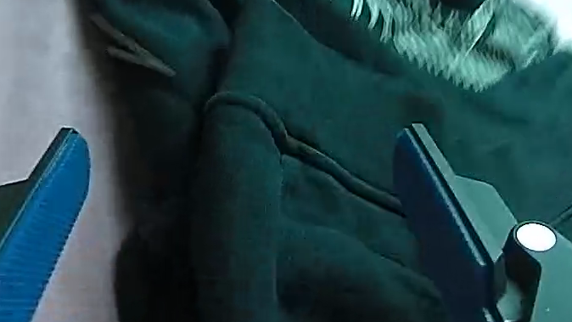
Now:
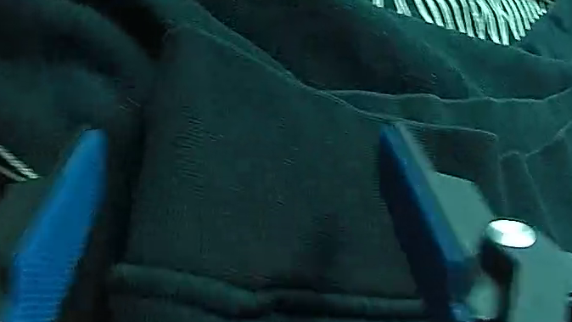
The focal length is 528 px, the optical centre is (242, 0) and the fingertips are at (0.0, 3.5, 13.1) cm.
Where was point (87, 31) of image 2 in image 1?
out of view
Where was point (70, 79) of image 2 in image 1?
[178, 22]
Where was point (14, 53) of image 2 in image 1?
[144, 2]
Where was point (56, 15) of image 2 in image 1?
out of view
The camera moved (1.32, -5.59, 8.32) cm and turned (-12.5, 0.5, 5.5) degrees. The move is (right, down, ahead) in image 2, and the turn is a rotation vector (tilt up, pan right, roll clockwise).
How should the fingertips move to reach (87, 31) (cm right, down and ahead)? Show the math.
Same point in image 1: out of view, so can't triangulate
Estimated depth ≈ 13.2 cm
Right of the camera = (x - centre x) · depth / focal length = (87 - 242) · 13.2 / 528 = -3.9 cm
Down from the camera = (y - centre y) · depth / focal length = (31 - 0) · 13.2 / 528 = 0.8 cm
From the fingertips = (right, down, depth) - fingertips = (-3.9, 0.8, 13.2) - (0.0, 3.5, 13.1) = (-3.9, -2.7, 0.1) cm
Between the fingers? no
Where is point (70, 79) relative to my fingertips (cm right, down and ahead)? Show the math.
Same point in image 1: (178, 22)
Lens distortion: small
Corrected for the turn = (178, 22) rotated by (12.5, -0.5, -5.5) degrees = (169, -88)
Shift in y = -88 - 79 = -167 px
Pixels from centre = -88 - 0 = -88 px
Depth = (focal length · move down - pixels from centre · move ahead) / shift = (528 · (-5.59) - (-88) · 8.32) / (-167) = (-2951.52 - (-732.16)) / (-167) = -2219.36 / (-167) = 13.3 cm
Right of the camera ≈ -4.6 cm
Down from the camera ≈ 2.1 cm
From the fingertips = (right, down, depth) - fingertips = (-4.6, 2.1, 13.3) - (0.0, 3.5, 13.1) = (-4.6, -1.4, 0.2) cm
Between the fingers? maybe
